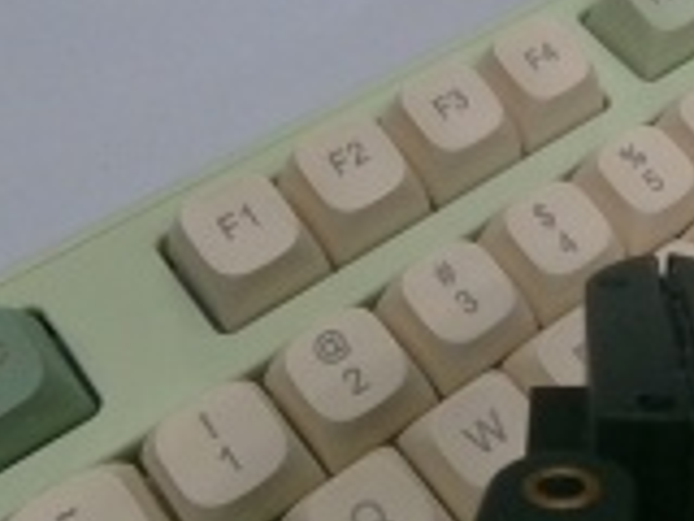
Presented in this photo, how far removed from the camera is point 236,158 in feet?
0.529

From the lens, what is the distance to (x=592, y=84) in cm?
15.8

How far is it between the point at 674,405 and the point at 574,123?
94 millimetres

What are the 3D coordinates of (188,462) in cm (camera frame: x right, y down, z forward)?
(-1.9, 2.5, 12.5)

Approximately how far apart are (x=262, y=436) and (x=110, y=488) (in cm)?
1.9

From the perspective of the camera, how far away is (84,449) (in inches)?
5.32

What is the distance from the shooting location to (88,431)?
13.7cm

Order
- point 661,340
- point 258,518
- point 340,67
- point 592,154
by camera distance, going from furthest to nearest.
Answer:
point 340,67, point 592,154, point 258,518, point 661,340

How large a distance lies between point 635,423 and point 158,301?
0.090m

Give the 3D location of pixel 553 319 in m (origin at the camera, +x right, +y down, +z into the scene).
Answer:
(0.031, 0.009, 0.139)

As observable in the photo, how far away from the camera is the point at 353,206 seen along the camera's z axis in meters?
0.144

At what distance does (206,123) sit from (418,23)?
0.175 ft

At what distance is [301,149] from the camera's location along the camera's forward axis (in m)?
0.147

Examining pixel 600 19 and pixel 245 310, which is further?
pixel 600 19

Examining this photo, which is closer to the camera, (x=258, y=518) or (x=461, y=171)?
(x=258, y=518)

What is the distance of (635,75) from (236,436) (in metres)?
0.095

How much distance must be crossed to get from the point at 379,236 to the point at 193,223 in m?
0.027

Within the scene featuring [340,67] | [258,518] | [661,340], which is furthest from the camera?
[340,67]

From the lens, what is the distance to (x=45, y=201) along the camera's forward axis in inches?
7.85

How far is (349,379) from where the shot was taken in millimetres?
130

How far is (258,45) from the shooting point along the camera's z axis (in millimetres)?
220

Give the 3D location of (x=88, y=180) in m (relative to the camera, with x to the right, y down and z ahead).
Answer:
(-0.049, -0.016, 0.202)

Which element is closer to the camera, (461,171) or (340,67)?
(461,171)
